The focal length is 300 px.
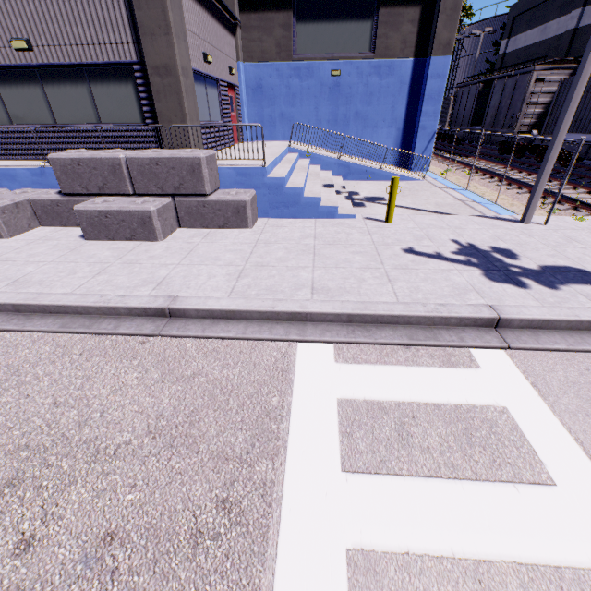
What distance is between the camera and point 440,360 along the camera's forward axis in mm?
3939

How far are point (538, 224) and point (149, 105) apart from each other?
11.6 m

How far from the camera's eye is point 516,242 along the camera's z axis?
684 centimetres

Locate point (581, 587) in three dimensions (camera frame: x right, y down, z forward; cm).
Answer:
(197, 201, 203)

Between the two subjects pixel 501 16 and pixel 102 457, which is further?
pixel 501 16

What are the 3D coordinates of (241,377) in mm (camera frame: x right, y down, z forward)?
(-681, 1031, 3727)

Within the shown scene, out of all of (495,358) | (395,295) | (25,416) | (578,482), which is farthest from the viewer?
(395,295)

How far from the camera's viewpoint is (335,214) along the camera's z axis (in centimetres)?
852

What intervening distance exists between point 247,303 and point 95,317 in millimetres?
2493

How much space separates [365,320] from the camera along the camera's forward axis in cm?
450

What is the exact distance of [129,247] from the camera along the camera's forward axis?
682 centimetres

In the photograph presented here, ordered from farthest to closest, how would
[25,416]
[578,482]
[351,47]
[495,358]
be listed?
[351,47] > [495,358] > [25,416] > [578,482]

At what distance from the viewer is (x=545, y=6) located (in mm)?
22750

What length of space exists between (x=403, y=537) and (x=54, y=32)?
13.2 m

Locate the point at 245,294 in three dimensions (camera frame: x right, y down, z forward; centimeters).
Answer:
(-85, -2, 497)

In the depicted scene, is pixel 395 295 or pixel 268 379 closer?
pixel 268 379

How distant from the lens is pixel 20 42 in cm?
821

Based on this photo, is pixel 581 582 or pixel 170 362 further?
pixel 170 362

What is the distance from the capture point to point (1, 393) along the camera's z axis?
354 centimetres

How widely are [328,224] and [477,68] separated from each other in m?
42.8

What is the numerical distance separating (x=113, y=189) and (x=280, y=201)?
433 centimetres

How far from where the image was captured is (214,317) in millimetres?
4668

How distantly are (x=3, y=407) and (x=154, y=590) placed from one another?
2813mm
